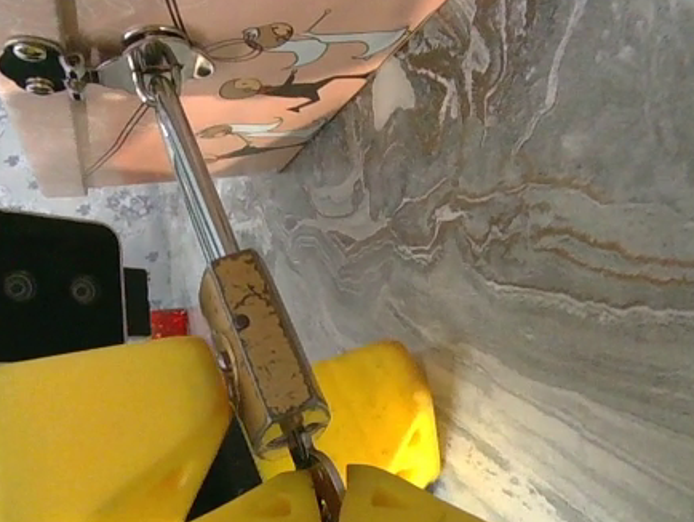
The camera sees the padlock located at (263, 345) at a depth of 91 mm.
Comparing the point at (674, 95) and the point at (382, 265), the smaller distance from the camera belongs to the point at (674, 95).
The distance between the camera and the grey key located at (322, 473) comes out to 88 mm.
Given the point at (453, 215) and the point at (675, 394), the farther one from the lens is the point at (453, 215).
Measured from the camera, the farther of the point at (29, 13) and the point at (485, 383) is the point at (485, 383).
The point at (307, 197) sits 213 mm from the camera.
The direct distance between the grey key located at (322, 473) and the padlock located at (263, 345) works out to 20 mm.
